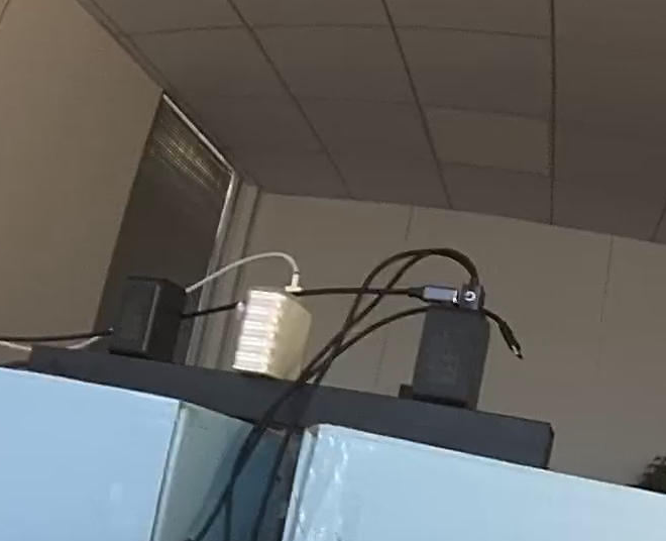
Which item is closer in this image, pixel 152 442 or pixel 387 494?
pixel 387 494

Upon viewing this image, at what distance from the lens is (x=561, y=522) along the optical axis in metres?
0.374

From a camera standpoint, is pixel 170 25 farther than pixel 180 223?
No

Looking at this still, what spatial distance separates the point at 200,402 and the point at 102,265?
3032 mm

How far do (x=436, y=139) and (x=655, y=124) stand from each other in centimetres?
109.7

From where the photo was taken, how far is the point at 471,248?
14.287ft

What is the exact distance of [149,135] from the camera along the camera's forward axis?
11.945 ft

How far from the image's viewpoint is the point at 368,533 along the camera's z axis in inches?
14.97

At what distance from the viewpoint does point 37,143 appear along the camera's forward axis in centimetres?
285.4

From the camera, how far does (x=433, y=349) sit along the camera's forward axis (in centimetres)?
48.4

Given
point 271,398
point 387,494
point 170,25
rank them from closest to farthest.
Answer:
point 387,494, point 271,398, point 170,25

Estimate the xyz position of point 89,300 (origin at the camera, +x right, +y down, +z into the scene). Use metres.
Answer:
(-1.103, 0.105, 3.318)

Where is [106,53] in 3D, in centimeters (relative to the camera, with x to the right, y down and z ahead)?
(-98.7, -100.5, 318.6)

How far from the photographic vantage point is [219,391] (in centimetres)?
51.4

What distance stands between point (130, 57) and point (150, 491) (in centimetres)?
329.0

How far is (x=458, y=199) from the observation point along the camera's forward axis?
4337 millimetres

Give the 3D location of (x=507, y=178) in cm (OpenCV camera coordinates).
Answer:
(90.1, -50.8, 389.3)

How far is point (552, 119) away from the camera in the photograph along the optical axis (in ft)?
10.510

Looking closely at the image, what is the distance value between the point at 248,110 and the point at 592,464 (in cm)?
255.9

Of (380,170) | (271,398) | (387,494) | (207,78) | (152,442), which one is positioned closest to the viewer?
(387,494)

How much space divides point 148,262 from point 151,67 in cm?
99.6

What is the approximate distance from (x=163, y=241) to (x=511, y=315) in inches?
76.04

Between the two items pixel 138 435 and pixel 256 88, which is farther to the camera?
pixel 256 88
